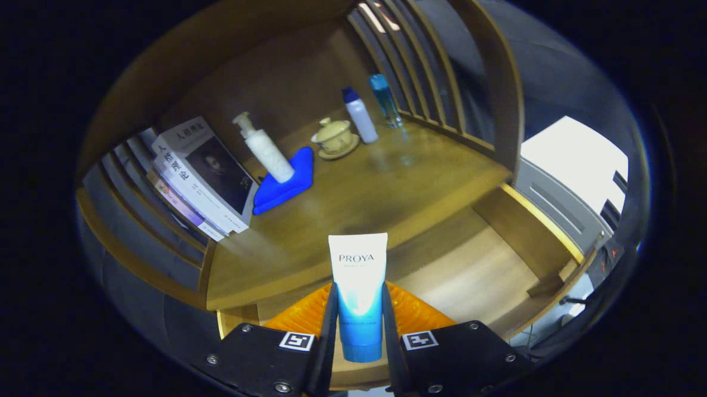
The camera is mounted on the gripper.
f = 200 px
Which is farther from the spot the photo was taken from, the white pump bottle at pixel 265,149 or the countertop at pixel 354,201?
The white pump bottle.

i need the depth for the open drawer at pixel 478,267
23 cm.

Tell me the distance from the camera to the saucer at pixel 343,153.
36 cm.

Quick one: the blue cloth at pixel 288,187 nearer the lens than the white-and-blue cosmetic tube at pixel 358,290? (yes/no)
No.

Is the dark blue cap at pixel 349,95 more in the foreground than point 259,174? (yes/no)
Yes.

